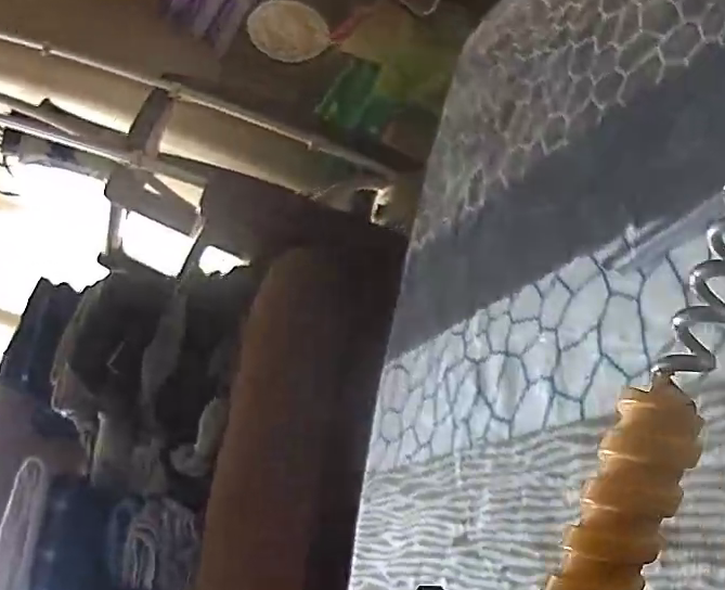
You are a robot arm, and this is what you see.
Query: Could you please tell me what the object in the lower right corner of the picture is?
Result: It is an orange-brown ribbed rod with a twisted silver metal coil at its upper end.
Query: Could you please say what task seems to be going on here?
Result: Unclear, possibly handling clothes or fabric
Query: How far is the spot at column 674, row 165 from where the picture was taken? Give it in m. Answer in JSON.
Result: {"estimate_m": 0.29}
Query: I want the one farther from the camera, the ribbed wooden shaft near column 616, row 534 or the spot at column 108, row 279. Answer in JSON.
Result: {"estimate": "spot at column 108, row 279"}
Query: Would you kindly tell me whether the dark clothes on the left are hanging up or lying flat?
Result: The dark clothes on the left are hanging up.
